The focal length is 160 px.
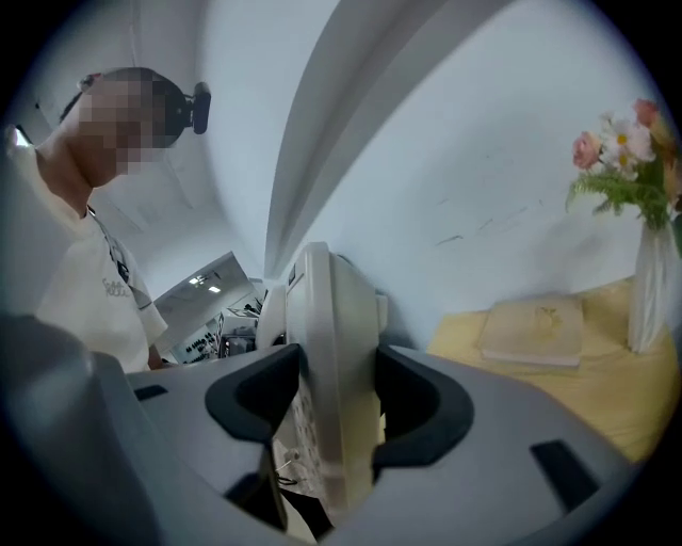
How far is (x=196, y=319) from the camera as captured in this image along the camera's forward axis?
509.0cm

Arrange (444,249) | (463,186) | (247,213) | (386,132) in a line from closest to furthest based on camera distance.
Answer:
(463,186)
(386,132)
(444,249)
(247,213)

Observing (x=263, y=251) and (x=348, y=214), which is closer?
(x=348, y=214)

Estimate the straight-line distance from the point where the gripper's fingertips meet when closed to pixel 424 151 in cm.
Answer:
44.3

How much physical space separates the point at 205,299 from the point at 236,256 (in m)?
5.125

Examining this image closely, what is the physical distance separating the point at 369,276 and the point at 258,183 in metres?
0.695

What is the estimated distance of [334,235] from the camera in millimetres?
770

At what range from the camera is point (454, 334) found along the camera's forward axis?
0.412 m

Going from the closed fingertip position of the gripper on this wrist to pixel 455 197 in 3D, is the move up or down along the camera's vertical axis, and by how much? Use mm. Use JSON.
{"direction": "up", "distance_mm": 223}

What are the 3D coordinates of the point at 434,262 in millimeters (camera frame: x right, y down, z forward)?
(298, -19, 457)

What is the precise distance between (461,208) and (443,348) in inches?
15.30

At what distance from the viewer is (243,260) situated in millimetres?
2424

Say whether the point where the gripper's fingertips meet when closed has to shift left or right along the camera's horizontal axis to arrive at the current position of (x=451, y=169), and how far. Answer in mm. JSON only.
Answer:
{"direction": "right", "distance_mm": 264}

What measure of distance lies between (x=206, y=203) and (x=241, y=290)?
4.806m

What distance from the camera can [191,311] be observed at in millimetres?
5077

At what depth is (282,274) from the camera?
2049mm

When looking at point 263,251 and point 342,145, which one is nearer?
point 342,145

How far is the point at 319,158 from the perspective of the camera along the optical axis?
0.548 meters

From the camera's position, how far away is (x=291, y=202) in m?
0.824

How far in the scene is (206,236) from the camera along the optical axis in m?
2.221

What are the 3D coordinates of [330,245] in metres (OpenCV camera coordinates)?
(-0.040, -0.123, 0.846)

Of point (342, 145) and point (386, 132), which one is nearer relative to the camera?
point (386, 132)

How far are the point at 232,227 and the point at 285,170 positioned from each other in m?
2.415

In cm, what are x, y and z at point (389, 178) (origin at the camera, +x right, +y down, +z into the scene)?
(14.7, -26.0, 41.6)

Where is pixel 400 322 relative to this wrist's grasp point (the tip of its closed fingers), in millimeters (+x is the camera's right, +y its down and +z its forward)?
(315, 214, 646)

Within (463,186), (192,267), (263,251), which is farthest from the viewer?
(192,267)

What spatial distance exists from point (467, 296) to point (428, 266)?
0.157 meters
